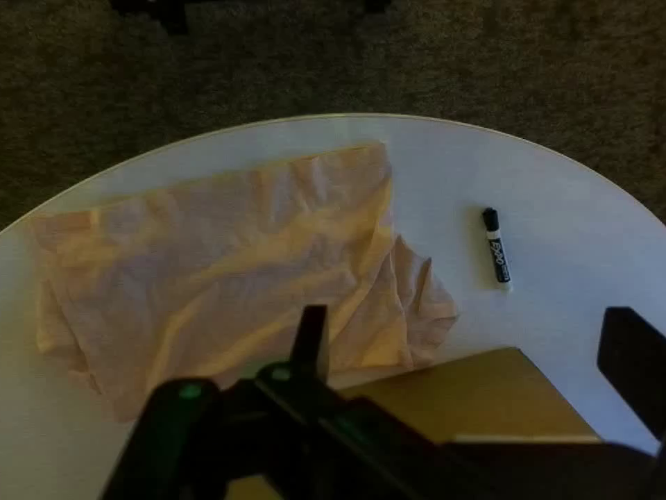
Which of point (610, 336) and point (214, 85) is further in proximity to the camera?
point (214, 85)

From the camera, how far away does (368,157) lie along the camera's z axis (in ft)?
1.919

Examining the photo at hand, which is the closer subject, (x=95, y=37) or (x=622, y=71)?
(x=95, y=37)

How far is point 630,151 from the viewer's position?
139.2 centimetres

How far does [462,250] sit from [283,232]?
0.228 m

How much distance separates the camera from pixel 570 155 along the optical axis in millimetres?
1376

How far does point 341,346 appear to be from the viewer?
0.667 m

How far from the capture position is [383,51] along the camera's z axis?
123.2 cm

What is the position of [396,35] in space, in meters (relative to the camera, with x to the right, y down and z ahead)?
(0.154, -0.517, 1.223)

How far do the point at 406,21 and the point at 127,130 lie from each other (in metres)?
0.709

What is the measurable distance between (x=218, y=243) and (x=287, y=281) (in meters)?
0.094

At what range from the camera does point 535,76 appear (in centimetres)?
129.3

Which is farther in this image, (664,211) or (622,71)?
(664,211)

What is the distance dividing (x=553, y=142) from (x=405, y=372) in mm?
953

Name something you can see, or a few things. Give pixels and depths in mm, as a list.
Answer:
- marker [497, 250]: 640 mm
- towel [229, 263]: 610 mm

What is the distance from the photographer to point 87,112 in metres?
1.210

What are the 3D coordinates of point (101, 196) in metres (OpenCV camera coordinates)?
(-0.250, -0.058, 0.573)

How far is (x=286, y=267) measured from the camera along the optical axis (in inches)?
24.36
